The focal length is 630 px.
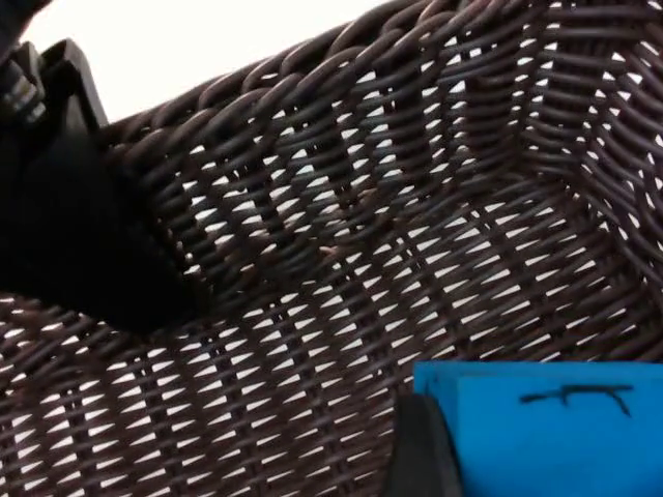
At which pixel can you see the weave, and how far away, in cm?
(362, 208), 20.6 cm

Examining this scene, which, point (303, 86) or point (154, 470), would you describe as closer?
point (303, 86)

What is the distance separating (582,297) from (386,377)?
2.57 inches

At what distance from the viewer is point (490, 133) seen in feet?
0.653

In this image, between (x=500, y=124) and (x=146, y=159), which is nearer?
(x=146, y=159)

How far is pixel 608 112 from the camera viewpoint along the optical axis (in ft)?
0.598

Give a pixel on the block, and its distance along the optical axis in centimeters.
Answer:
(549, 430), 9.4 centimeters

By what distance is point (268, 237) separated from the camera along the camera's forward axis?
0.204m

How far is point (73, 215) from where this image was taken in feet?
0.487

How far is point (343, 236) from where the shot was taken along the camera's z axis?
0.211 metres

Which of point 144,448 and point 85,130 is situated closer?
point 85,130

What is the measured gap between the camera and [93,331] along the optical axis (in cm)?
21.2

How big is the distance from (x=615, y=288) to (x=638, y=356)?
2.2cm

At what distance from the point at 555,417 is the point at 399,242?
0.397 ft

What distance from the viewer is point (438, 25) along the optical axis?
6.51 inches

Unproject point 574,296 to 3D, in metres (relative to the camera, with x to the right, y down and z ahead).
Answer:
(0.075, 0.009, 0.197)

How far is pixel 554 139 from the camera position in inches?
7.88

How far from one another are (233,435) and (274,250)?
6.0 cm

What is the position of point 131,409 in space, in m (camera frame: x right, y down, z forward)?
(-0.065, 0.046, 0.206)
